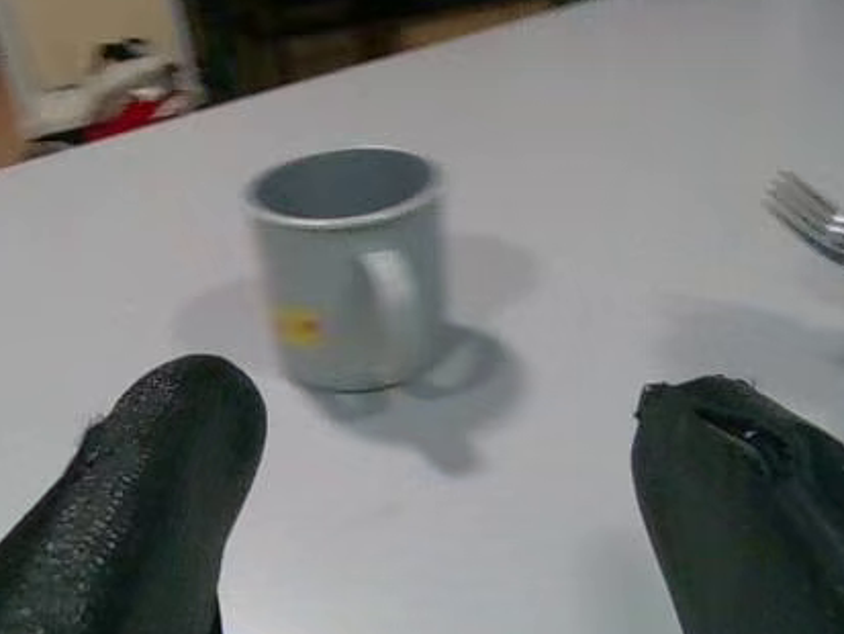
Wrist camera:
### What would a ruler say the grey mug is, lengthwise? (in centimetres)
10.8

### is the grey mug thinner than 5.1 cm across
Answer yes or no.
no

